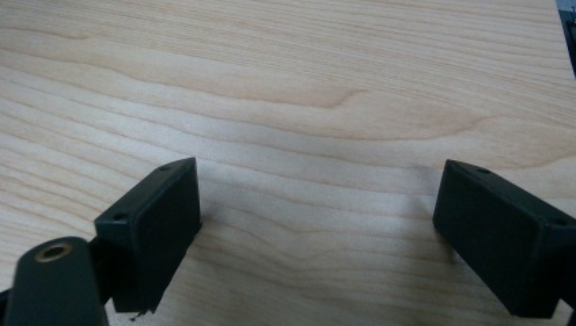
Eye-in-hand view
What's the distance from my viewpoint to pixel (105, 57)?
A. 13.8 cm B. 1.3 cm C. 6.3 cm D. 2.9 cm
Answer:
A. 13.8 cm
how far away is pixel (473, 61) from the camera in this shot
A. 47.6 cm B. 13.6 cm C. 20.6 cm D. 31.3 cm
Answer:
B. 13.6 cm
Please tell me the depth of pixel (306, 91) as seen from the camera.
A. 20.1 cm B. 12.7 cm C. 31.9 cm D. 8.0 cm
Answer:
B. 12.7 cm
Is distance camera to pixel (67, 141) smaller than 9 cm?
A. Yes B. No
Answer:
B. No
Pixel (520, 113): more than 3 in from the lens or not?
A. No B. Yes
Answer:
B. Yes
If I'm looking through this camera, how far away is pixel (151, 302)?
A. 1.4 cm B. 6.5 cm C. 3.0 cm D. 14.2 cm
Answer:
B. 6.5 cm
